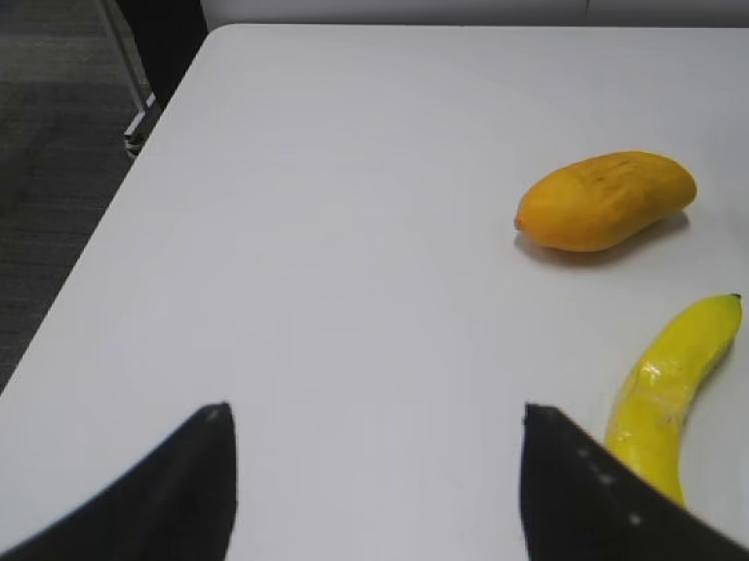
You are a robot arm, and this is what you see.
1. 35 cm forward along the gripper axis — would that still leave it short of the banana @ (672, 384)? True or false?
False
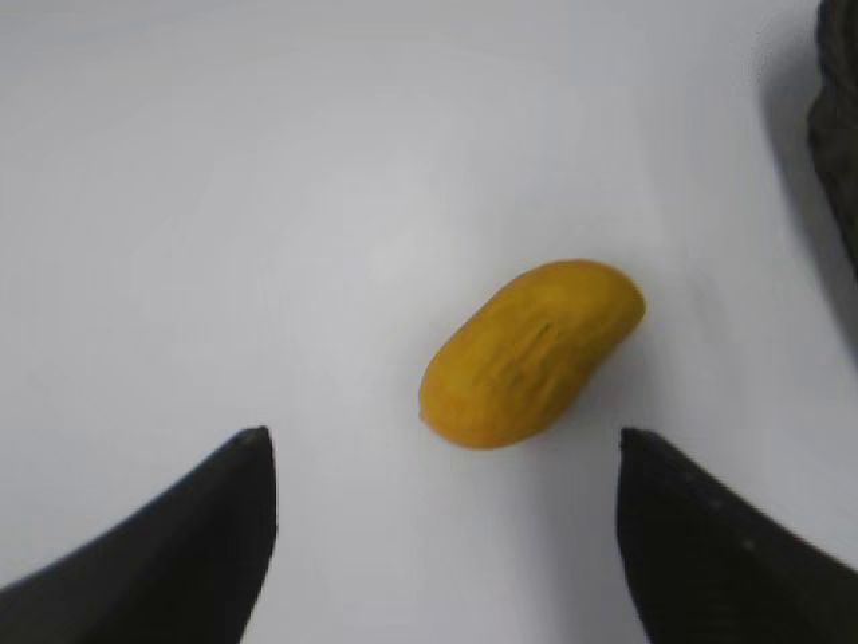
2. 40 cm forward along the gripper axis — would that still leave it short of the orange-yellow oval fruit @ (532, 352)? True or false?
False
